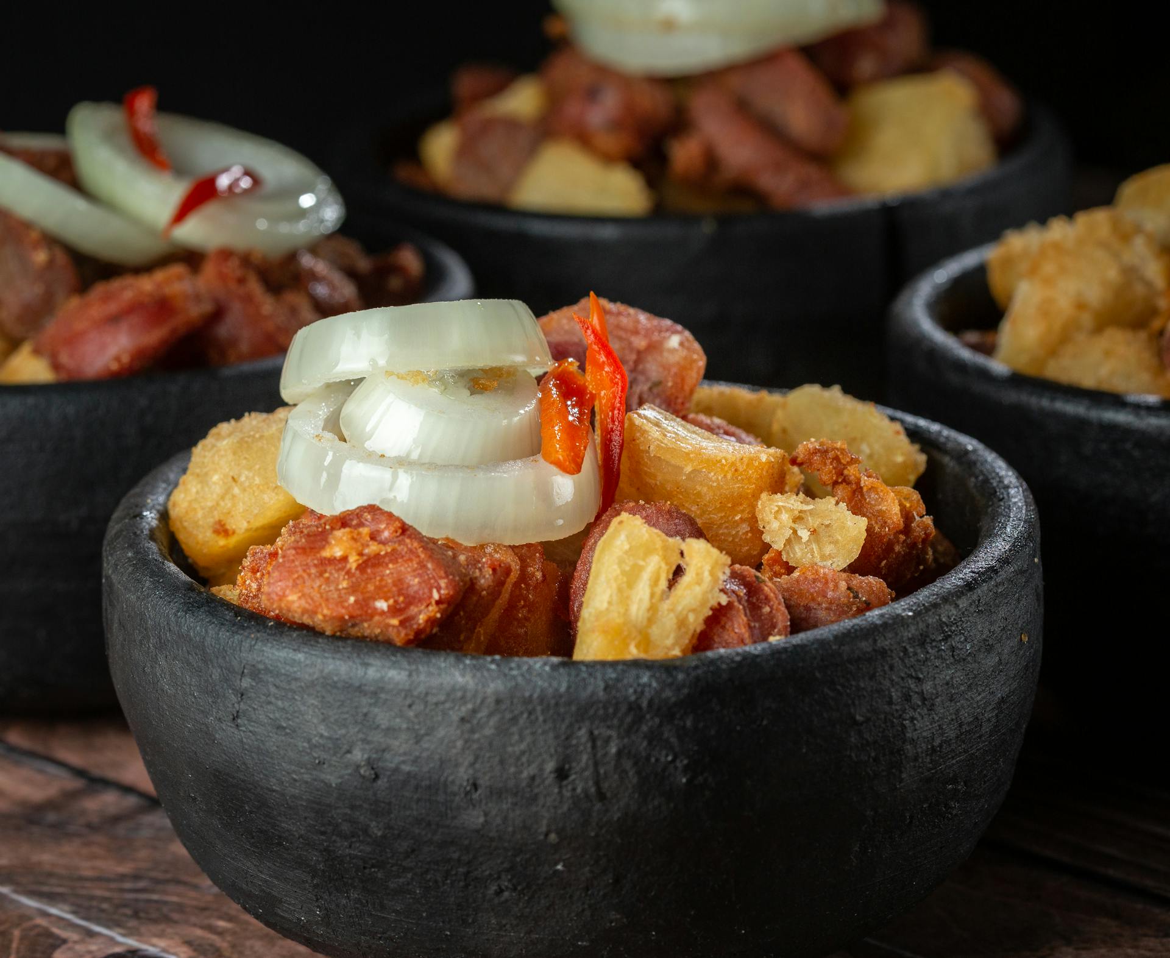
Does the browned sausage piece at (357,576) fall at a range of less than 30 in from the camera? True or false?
True.
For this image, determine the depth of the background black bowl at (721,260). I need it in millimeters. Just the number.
602
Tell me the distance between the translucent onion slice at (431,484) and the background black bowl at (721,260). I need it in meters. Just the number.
0.239
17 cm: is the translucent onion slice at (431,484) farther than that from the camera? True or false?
True.
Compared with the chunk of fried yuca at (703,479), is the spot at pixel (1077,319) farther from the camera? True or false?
True.
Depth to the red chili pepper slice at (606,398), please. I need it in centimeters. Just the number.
39.4
